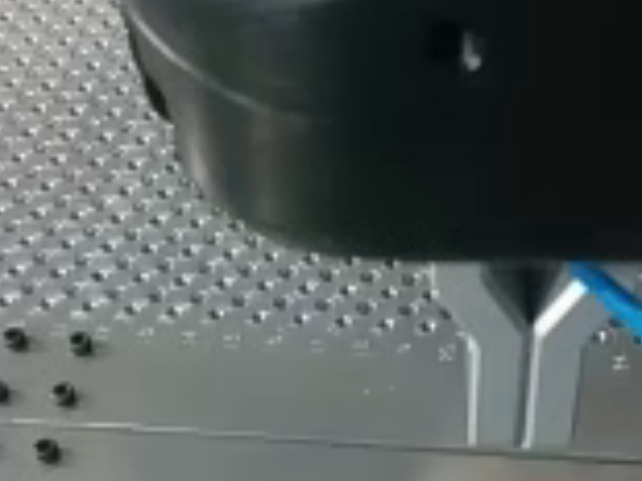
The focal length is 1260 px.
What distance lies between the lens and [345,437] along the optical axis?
542mm

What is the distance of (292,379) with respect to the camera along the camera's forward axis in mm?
567

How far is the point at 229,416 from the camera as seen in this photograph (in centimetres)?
55.3

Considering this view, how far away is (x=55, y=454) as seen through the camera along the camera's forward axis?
541 millimetres

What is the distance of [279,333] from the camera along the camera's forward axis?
1.923 feet

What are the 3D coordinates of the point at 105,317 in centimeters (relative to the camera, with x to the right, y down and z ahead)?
(-10.0, 3.6, 59.8)

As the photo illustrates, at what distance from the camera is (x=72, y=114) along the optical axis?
70.6 cm

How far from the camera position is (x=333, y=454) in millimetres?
535

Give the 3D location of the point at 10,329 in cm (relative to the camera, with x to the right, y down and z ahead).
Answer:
(-14.2, 4.2, 59.3)

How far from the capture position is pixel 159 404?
1.836ft

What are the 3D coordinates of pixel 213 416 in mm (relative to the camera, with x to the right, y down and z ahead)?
(-47, 77, 553)

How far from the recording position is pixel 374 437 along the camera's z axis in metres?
0.541
